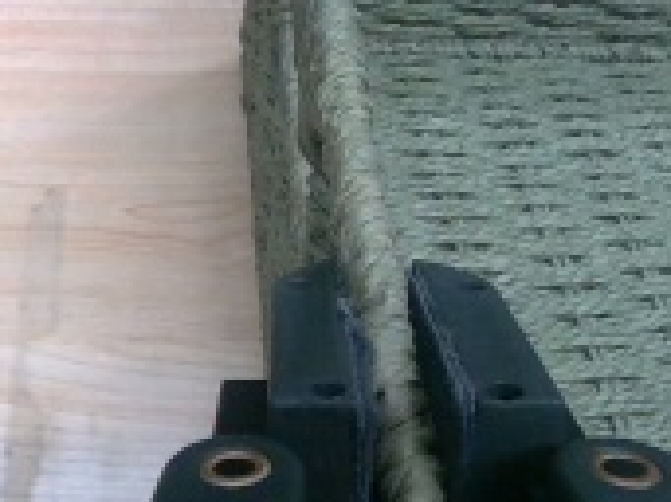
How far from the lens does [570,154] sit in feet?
0.844

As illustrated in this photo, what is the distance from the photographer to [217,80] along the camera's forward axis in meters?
0.291

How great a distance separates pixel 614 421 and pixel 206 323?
10.5 centimetres

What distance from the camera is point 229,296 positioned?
0.231 metres

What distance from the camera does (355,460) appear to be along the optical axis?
0.079 metres

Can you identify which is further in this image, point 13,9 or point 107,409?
point 13,9

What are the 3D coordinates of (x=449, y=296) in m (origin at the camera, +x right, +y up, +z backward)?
(0.013, -0.005, -0.097)

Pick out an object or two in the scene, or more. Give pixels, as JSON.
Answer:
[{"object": "basket", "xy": [311, 135]}]

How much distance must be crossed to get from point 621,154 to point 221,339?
13.1 cm

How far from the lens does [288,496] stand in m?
0.069

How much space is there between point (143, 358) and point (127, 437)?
2.3 cm

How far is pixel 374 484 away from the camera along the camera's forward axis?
3.36 inches

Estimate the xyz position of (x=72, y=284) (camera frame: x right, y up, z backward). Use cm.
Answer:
(-7.1, -0.9, -22.8)

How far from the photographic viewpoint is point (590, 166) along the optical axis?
0.254 m

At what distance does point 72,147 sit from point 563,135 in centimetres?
14.9

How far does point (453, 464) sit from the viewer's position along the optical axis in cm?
8.0

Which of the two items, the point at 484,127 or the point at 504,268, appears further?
the point at 484,127

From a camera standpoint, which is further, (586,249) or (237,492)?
(586,249)
